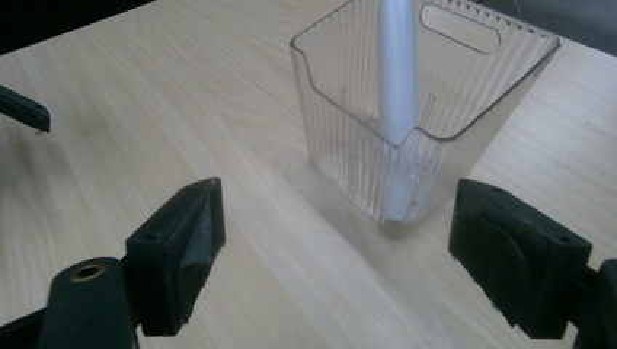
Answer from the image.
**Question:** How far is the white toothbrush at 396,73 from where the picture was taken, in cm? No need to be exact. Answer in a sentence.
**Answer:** The white toothbrush at 396,73 sits about 19 centimetres away.

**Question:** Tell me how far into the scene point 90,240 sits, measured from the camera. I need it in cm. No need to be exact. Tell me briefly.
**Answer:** 23 centimetres.

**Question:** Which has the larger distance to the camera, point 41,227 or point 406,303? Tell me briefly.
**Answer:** Probably point 41,227.

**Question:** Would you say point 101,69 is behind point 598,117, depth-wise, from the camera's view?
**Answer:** yes

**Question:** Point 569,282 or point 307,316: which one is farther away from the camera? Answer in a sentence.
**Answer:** Point 307,316 is further.

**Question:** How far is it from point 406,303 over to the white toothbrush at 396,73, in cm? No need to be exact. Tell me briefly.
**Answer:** Just about 14 centimetres.

